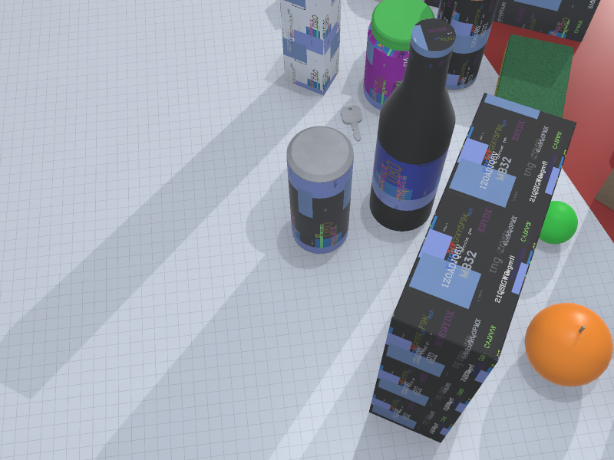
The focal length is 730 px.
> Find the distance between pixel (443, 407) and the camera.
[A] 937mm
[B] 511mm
B
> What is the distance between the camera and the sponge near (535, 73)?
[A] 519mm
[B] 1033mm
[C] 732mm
C
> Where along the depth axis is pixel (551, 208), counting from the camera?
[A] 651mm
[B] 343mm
A
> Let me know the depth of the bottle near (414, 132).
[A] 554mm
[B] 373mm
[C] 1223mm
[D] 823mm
A
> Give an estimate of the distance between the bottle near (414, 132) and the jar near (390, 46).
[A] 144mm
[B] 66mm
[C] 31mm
A
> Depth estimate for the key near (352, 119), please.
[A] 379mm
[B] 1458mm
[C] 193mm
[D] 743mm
D
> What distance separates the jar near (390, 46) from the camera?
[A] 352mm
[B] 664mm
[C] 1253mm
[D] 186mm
B
